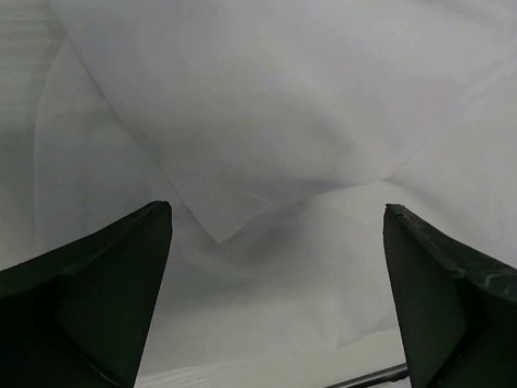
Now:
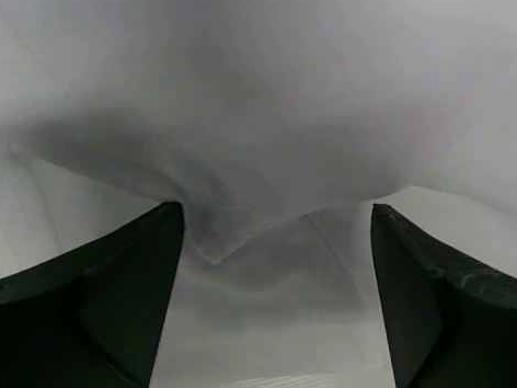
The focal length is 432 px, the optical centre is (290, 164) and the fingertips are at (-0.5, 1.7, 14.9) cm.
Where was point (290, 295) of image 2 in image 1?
[277, 273]
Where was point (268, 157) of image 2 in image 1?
[279, 149]
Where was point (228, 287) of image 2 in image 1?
[224, 266]
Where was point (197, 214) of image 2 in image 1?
[213, 195]
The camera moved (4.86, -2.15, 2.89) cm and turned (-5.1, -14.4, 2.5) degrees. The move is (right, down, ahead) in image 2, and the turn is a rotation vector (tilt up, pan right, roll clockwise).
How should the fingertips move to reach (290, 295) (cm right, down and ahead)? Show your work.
In image 1: (277, 273)
Lens distortion: small
With the camera's turn undone = (277, 273) rotated by (5.1, 14.4, -2.5) degrees = (390, 233)
Parallax in x = 390 - 290 = 100 px
Pixels from centre = 390 - 290 = 100 px
Depth = (focal length * move right - pixels from centre * move ahead) / parallax = (432 * 4.86 - 100 * 2.89) / 100 = (2099.52 - 289) / 100 = 1810.52 / 100 = 18.1 cm
Right of the camera = (x - centre x) * depth / focal length = (290 - 290) * 18.1 / 432 = 0.0 cm
Down from the camera = (y - centre y) * depth / focal length = (295 - 164) * 18.1 / 432 = 5.5 cm
From the fingertips = (right, down, depth) - fingertips = (0.0, 5.5, 18.1) - (-0.5, 1.7, 14.9) = (0.5, 3.8, 3.2) cm
Would closing now pinch that exact spot? no
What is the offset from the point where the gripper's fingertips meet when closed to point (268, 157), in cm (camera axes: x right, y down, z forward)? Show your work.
In image 1: (279, 149)
Lens distortion: small
With the camera's turn undone = (279, 149) rotated by (5.1, 14.4, -2.5) degrees = (388, 107)
Parallax in x = 388 - 268 = 120 px
Pixels from centre = 388 - 290 = 98 px
Depth = (focal length * move right - pixels from centre * move ahead) / parallax = (432 * 4.86 - 98 * 2.89) / 120 = (2099.52 - 283.22) / 120 = 1816.3 / 120 = 15.1 cm
Right of the camera = (x - centre x) * depth / focal length = (268 - 290) * 15.1 / 432 = -0.8 cm
Down from the camera = (y - centre y) * depth / focal length = (157 - 164) * 15.1 / 432 = -0.2 cm
From the fingertips = (right, down, depth) - fingertips = (-0.8, -0.2, 15.1) - (-0.5, 1.7, 14.9) = (-0.3, -1.9, 0.2) cm
Would closing now pinch that exact spot? no
